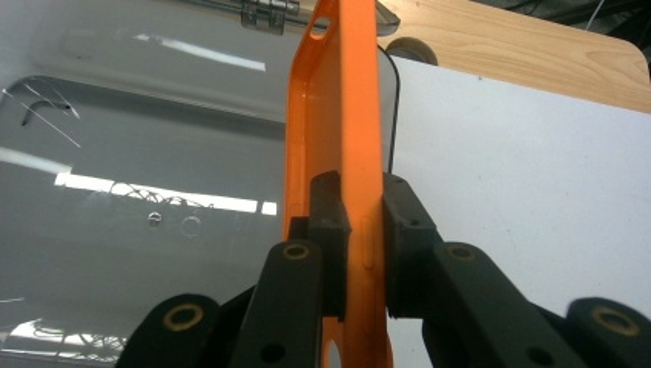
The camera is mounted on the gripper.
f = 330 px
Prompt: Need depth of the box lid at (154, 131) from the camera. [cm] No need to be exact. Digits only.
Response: 22

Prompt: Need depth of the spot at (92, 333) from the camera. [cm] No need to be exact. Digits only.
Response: 18

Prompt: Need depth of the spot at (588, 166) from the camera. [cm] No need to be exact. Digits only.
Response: 27

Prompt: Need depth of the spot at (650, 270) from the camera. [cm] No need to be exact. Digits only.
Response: 25

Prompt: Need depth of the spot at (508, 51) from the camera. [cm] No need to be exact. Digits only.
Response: 32

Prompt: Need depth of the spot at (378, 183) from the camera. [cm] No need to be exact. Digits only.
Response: 9

